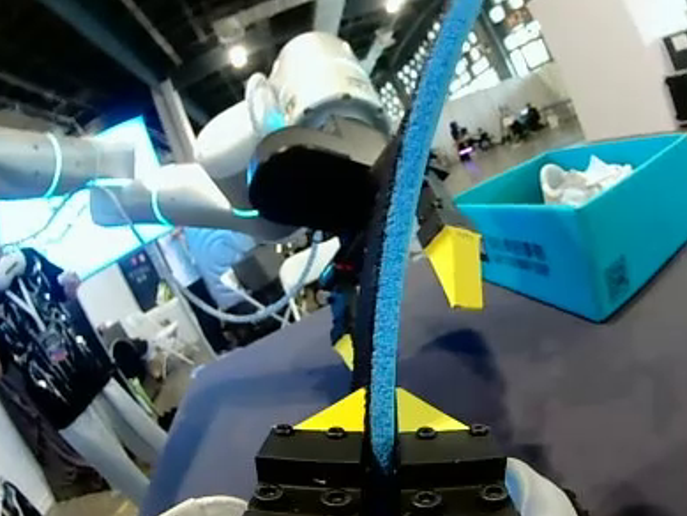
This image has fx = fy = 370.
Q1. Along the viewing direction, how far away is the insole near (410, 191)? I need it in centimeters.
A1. 8.1 cm

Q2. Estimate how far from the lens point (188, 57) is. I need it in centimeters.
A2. 576.6 cm

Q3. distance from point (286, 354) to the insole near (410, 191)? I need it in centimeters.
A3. 68.5 cm

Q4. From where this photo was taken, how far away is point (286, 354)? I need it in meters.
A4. 0.721 m

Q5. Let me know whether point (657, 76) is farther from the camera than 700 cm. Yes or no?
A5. no

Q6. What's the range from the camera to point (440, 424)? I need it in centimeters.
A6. 9.0 cm

